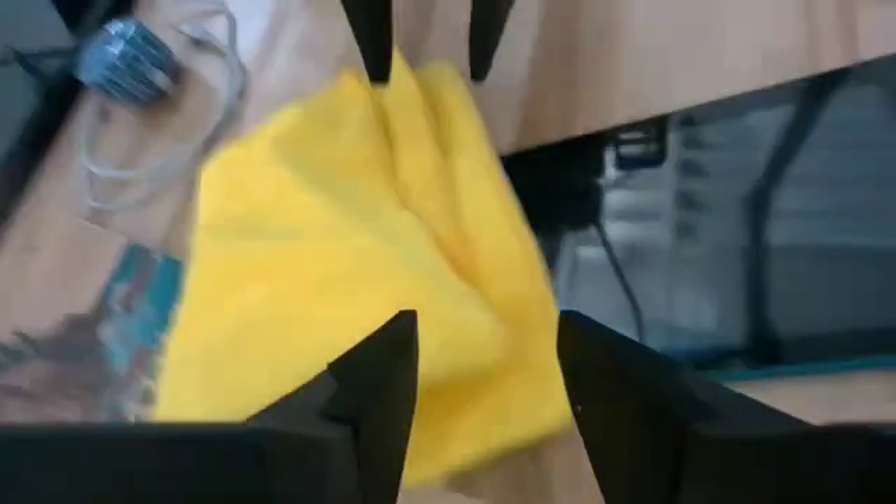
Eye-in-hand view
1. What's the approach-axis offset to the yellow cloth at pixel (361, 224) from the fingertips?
4 in
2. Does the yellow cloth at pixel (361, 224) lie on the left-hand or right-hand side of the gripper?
Left
